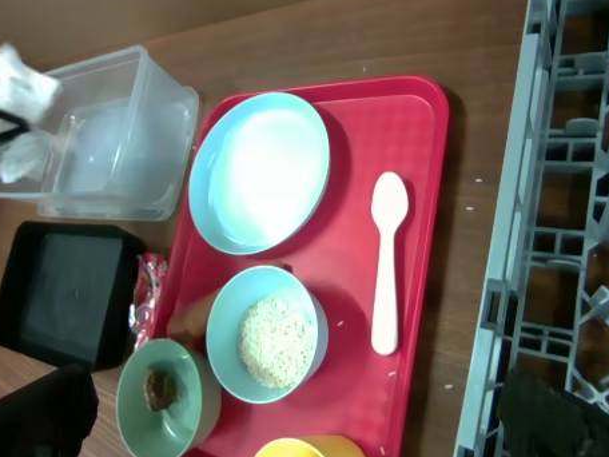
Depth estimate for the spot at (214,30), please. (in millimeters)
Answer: roughly 599 millimeters
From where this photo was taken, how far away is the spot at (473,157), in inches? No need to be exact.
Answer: roughly 15 inches
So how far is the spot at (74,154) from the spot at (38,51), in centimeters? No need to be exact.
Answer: roughly 27 centimeters
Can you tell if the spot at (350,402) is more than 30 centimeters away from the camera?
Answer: yes
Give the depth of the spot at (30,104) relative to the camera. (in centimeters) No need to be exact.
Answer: roughly 51 centimeters
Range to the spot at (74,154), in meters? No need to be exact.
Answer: roughly 0.69 meters
